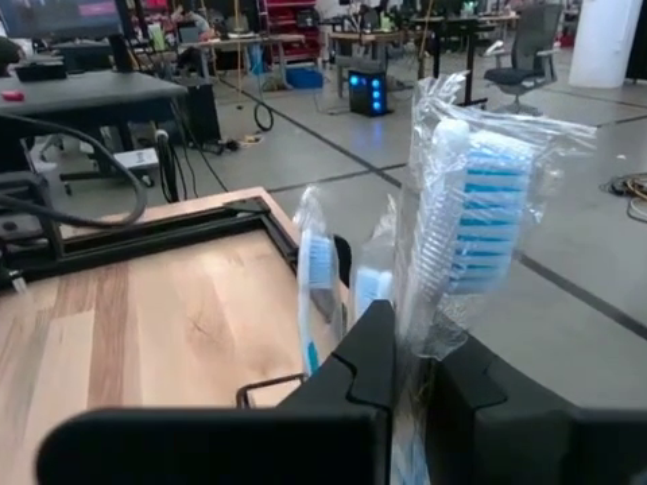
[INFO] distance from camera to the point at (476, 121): 6.6 cm
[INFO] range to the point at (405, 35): 483.7 cm
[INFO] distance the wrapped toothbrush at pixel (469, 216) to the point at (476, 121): 1.5 cm
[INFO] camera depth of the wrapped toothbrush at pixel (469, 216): 6.5 cm
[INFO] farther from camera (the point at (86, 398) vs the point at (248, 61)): the point at (248, 61)
